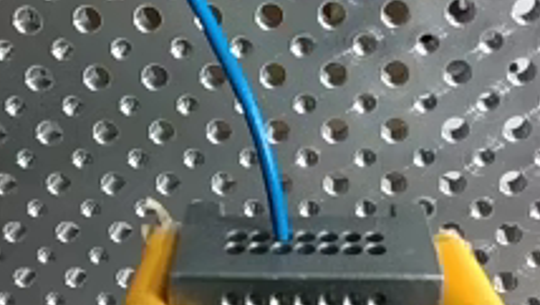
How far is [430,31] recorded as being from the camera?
23.9cm

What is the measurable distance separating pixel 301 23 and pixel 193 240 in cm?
12.5

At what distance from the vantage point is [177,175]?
0.887 ft

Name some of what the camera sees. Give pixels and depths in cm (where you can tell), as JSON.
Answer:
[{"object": "grey connector", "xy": [301, 263], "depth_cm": 12.6}, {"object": "blue cable", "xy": [208, 21]}]

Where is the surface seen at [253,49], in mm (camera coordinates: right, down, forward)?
(-5, -34, 250)

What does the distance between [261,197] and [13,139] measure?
9.0cm

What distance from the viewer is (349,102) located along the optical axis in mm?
252

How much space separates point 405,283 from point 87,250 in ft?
0.617

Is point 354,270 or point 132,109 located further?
point 132,109

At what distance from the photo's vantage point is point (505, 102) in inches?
9.67

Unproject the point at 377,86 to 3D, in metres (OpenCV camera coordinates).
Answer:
(0.035, -0.022, 0.248)

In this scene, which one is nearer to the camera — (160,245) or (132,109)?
(160,245)

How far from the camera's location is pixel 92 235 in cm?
28.5

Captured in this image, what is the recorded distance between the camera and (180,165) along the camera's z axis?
10.58 inches

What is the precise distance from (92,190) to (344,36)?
107 mm

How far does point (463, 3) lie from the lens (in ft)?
0.776

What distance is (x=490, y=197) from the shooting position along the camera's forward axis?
0.260m

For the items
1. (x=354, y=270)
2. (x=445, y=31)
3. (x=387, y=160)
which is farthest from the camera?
(x=387, y=160)
